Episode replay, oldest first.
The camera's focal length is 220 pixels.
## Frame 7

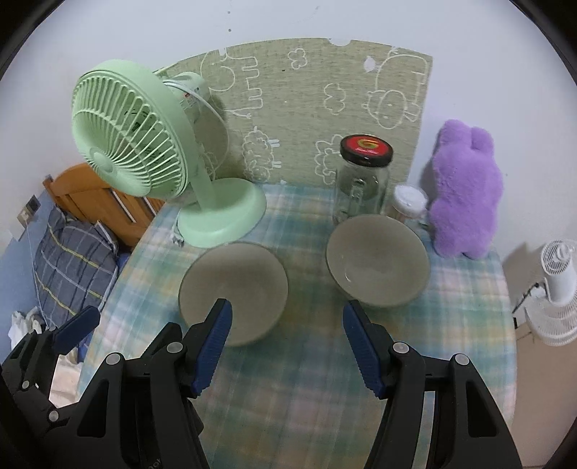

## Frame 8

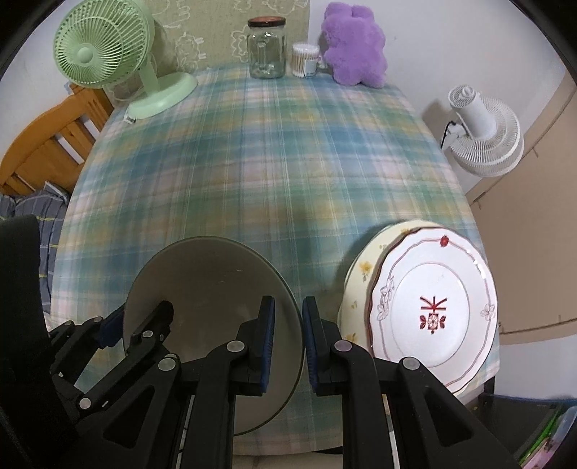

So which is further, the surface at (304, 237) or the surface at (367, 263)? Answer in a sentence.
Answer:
The surface at (304, 237) is further away.
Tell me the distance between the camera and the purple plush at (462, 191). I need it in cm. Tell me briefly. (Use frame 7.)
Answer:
Looks like 24.1 centimetres.
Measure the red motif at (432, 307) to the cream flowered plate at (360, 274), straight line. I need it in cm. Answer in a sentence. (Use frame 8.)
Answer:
That's roughly 9.9 centimetres.
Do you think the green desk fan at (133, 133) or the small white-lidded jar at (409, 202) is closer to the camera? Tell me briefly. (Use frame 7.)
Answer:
Should be the green desk fan.
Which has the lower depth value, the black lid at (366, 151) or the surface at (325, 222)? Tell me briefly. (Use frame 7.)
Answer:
the black lid at (366, 151)
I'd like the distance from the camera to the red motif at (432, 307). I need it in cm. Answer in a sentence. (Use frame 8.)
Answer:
It's roughly 19.5 centimetres from the lens.
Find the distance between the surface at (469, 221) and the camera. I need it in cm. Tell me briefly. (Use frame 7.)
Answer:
Roughly 24.7 centimetres.
